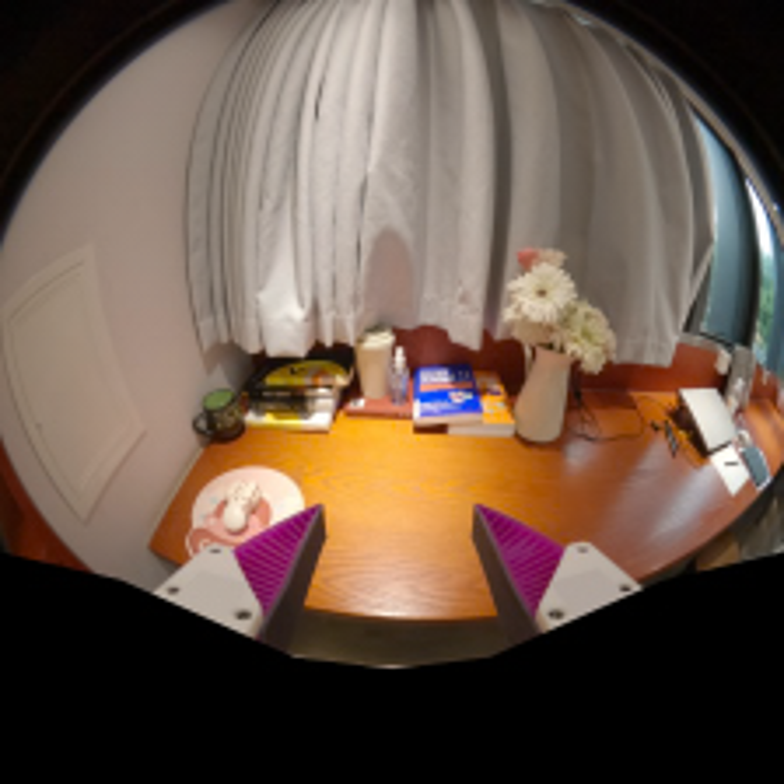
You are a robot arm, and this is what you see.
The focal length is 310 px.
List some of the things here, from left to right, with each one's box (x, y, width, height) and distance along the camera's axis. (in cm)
- pink plate: [186, 466, 118, 90]; 49.9 cm
- dark green mug: [192, 388, 53, 53]; 58.8 cm
- white ceramic figurine: [220, 483, 42, 49]; 46.6 cm
- beige tumbler: [354, 326, 42, 73]; 65.5 cm
- clear spray bottle: [392, 346, 18, 60]; 67.3 cm
- blue book: [413, 364, 70, 63]; 68.3 cm
- orange book: [448, 371, 66, 67]; 67.4 cm
- white flower: [508, 262, 70, 64]; 44.6 cm
- white vase: [514, 346, 56, 98]; 58.4 cm
- white flower: [553, 301, 63, 73]; 44.5 cm
- black cable: [567, 378, 81, 66]; 68.9 cm

